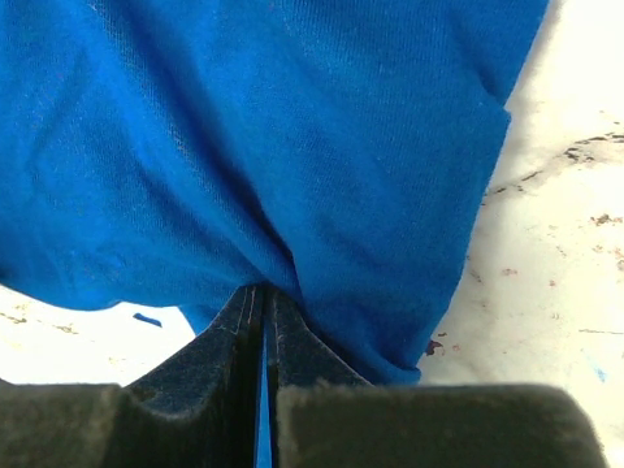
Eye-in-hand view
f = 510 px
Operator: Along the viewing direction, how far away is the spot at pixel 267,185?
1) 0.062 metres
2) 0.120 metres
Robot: 2) 0.120 metres
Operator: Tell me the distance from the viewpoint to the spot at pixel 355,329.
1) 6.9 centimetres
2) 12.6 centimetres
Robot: 2) 12.6 centimetres
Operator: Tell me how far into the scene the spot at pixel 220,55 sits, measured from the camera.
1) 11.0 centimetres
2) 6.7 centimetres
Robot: 1) 11.0 centimetres
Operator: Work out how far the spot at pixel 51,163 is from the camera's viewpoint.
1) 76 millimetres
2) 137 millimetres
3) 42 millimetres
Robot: 2) 137 millimetres
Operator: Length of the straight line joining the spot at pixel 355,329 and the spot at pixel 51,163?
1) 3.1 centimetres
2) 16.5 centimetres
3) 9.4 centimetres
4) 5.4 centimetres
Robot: 3) 9.4 centimetres
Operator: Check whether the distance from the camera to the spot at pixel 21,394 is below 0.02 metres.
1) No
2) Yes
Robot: 1) No
